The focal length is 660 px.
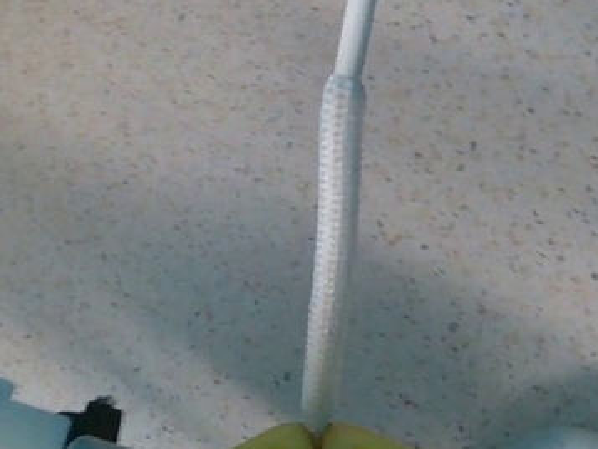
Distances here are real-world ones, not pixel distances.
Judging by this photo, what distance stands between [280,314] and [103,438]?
0.634ft

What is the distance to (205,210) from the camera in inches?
14.51

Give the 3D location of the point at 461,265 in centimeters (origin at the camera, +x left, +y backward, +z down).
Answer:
(-7.3, -29.4, 1.8)

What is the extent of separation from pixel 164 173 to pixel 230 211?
55mm

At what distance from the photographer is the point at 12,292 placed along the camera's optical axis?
1.402ft

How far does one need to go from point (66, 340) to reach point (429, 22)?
10.87 inches

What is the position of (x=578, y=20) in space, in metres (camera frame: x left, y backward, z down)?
(-0.127, -0.293, -0.092)

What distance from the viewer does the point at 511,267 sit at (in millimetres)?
283

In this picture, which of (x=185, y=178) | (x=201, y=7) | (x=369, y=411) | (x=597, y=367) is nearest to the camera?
(x=597, y=367)

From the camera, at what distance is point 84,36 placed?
452 mm

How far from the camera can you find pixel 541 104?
29.3 cm

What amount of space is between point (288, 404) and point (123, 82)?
0.234 meters

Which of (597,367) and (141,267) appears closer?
(597,367)

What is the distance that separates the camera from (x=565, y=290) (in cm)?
27.1

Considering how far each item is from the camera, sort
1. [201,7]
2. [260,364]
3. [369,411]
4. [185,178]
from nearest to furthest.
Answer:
[369,411], [260,364], [185,178], [201,7]

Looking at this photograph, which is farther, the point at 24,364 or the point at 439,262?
the point at 24,364

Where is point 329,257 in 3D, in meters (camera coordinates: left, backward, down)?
(-0.004, -0.089, 0.004)

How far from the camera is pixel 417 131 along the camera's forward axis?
12.53 inches

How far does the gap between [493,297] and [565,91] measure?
0.320ft

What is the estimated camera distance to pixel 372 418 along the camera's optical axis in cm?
29.7

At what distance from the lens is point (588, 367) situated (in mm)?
260

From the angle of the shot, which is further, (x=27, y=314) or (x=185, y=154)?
(x=27, y=314)

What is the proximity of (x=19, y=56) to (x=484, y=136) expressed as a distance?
352mm
